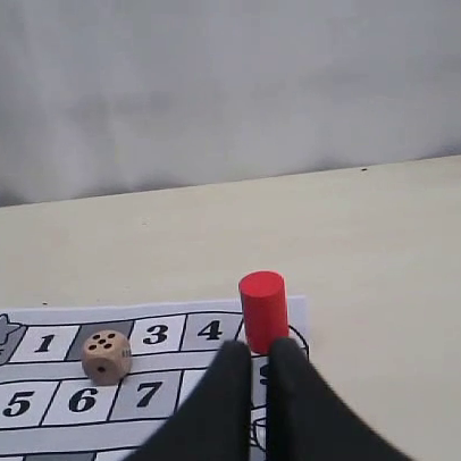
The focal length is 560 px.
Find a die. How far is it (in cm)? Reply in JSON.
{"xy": [107, 349], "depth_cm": 40.7}
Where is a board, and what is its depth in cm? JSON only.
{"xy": [8, 428], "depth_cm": 38.8}
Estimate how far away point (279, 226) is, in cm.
59.2
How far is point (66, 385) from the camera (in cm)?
41.8
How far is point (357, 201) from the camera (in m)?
0.621
